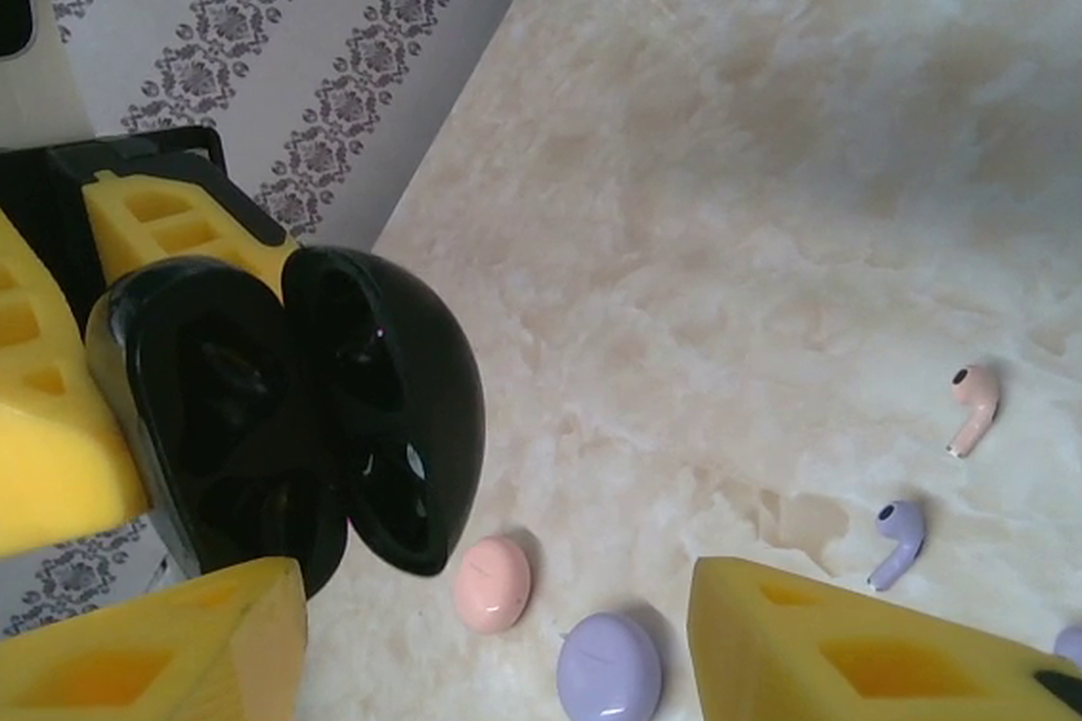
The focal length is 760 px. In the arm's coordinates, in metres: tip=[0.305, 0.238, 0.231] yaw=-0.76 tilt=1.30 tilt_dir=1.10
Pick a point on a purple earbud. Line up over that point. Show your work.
Purple earbud: at (903, 523)
Where the gripper would land: below the image
Gap right in the image ≈ -0.009 m
Gap up in the image ≈ 0.081 m
Image right, in the arm's axes = (cos(yaw), sin(yaw)) = (cos(-0.76), sin(-0.76)) = (0.725, -0.689)
Image up, in the arm's axes = (-sin(yaw), cos(yaw)) = (0.689, 0.725)
Move = gap right · image right + gap up · image up = -0.009 · (0.725, -0.689) + 0.081 · (0.689, 0.725) = (0.049, 0.065) m
New position = tip + move = (0.305, 0.238) + (0.049, 0.065) = (0.354, 0.303) m
Distance to move = √(0.049² + 0.065²) = 0.081 m
Lined up before moving (within 0.02 m)? 0.081 ≥ 0.02, so no
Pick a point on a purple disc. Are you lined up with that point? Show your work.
Purple disc: at (610, 670)
Where the gripper would land: below the image
Gap right in the image ≈ -0.136 m
Gap up in the image ≈ 0.057 m
Image right, in the arm's axes = (cos(yaw), sin(yaw)) = (cos(-0.76), sin(-0.76)) = (0.725, -0.689)
Image up, in the arm's axes = (-sin(yaw), cos(yaw)) = (0.689, 0.725)
Move = gap right · image right + gap up · image up = -0.136 · (0.725, -0.689) + 0.057 · (0.689, 0.725) = (-0.059, 0.135) m
New position = tip + move = (0.305, 0.238) + (-0.059, 0.135) = (0.246, 0.373) m
Distance to move = √((-0.059)² + 0.135²) = 0.147 m
Lined up (within 0.02 m)? 0.147 ≥ 0.02, so no
